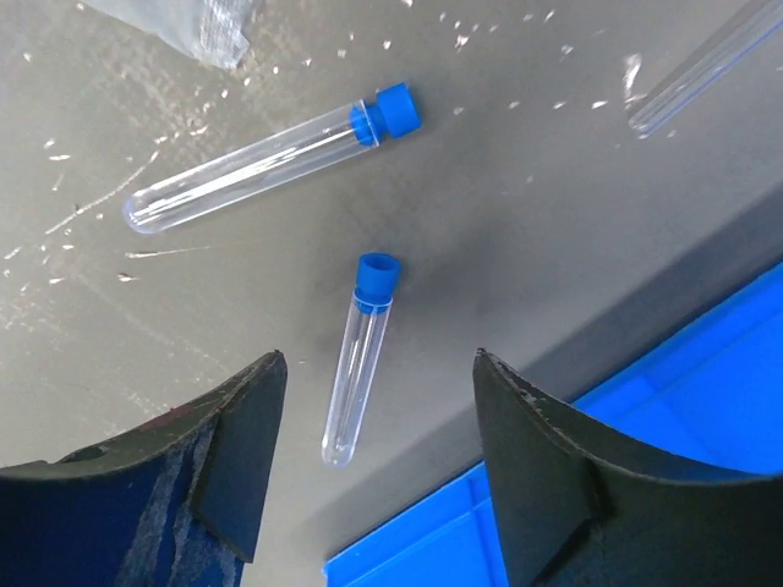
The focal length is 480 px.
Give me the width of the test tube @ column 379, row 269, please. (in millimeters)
13 millimeters
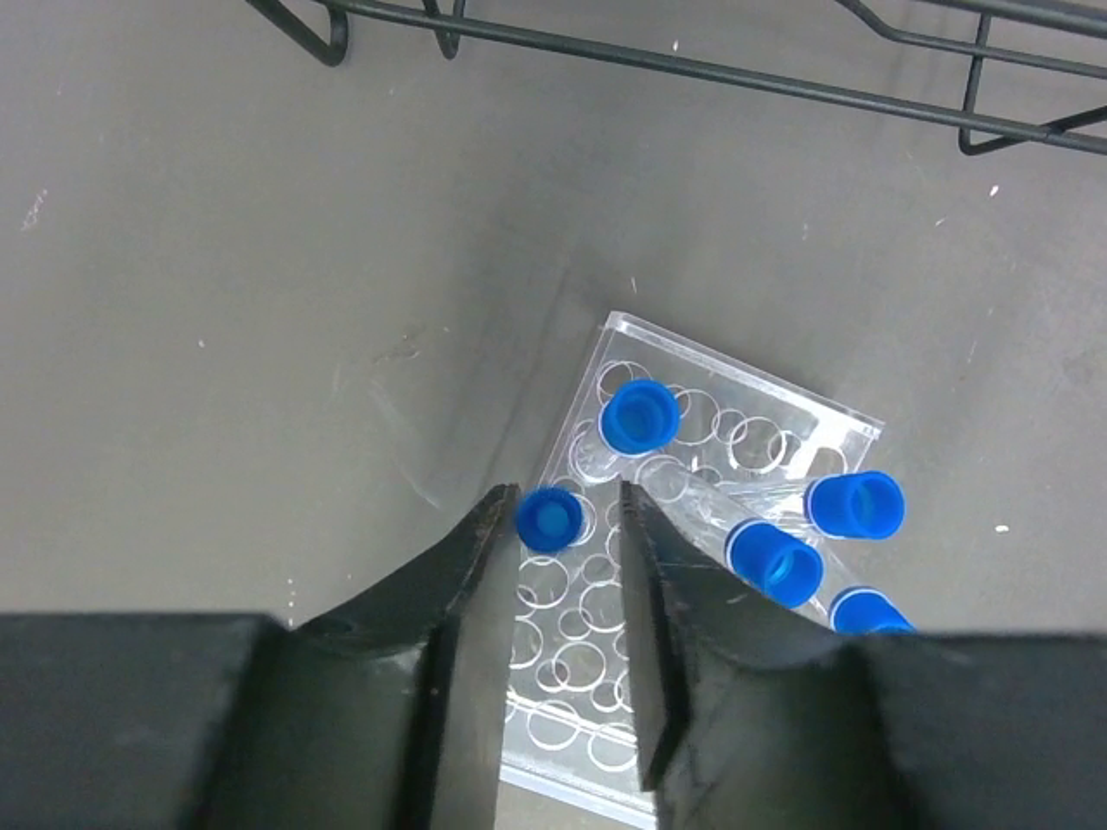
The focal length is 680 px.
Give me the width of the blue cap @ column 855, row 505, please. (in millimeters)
12 millimeters
